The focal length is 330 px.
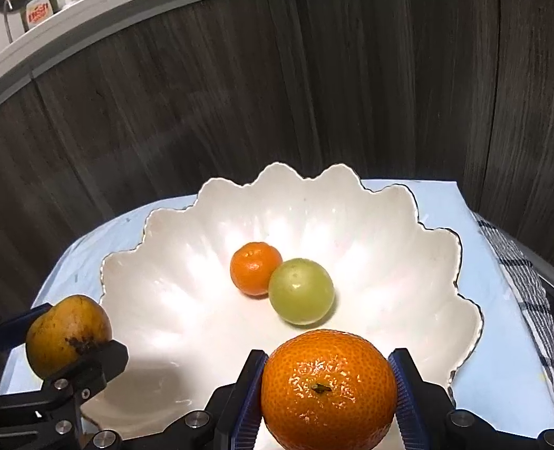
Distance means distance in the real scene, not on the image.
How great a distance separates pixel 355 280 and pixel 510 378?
0.471 feet

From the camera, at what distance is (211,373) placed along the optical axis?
22.4cm

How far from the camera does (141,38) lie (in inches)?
16.32

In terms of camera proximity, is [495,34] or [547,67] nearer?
[547,67]

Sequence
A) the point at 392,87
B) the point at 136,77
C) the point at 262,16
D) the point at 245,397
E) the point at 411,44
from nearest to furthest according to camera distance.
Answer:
the point at 245,397 → the point at 411,44 → the point at 392,87 → the point at 136,77 → the point at 262,16

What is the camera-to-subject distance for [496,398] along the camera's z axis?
152 mm

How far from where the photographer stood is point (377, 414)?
0.080m

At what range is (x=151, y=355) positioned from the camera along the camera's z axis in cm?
24.0

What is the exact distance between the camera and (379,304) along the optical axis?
22.9 cm

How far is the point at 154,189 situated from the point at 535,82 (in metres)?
0.567

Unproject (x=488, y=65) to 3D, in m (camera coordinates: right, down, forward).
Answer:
(0.196, -0.168, 0.244)

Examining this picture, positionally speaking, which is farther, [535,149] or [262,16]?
[262,16]

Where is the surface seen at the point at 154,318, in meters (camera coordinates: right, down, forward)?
(-0.110, 0.077, 0.264)

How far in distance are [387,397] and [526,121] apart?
295 mm

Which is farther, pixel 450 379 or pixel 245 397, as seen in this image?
pixel 450 379

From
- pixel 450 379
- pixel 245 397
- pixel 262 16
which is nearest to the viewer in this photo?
pixel 245 397

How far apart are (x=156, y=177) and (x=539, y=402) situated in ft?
1.949

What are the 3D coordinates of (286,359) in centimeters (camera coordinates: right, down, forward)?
(0.2, 4.1, 9.5)

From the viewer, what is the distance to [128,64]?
427 millimetres

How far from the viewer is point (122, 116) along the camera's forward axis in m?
0.465

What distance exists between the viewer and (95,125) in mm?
449

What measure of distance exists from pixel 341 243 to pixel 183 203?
248 mm

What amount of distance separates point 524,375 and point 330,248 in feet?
0.617
